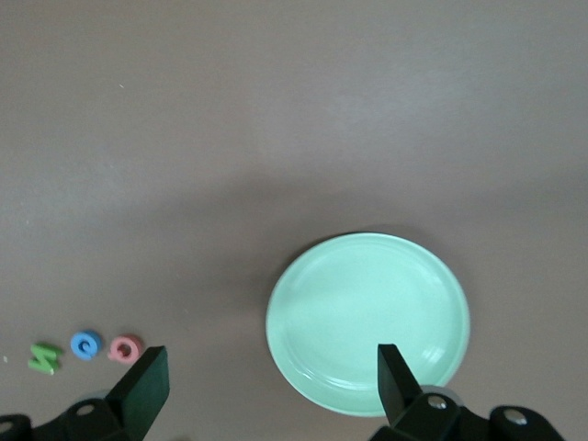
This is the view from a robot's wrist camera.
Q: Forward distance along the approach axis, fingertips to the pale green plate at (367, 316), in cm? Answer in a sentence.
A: In the pointing direction, the distance still to close between the jaws and the pale green plate at (367, 316) is 20.4 cm.
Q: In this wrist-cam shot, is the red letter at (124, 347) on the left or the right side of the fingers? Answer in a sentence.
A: From the hand's current position, the red letter at (124, 347) is to the left.
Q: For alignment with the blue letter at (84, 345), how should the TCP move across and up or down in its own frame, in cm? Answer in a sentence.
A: It's 23.0 cm to the left and 11.0 cm down in the gripper's frame.
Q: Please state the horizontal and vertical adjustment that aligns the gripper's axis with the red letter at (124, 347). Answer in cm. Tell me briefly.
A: You'd move 18.5 cm to the left and 11.3 cm down.
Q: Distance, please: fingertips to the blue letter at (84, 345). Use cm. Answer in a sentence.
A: Distance from the claw tips to the blue letter at (84, 345) is estimated at 34.5 cm.
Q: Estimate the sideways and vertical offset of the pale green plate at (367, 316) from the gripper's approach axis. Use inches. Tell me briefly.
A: Go 3.5 in to the right and 2.5 in down.
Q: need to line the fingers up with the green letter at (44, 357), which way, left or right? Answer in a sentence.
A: The lateral correction needed for the green letter at (44, 357) is to the left.
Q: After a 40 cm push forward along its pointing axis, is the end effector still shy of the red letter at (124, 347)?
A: No.
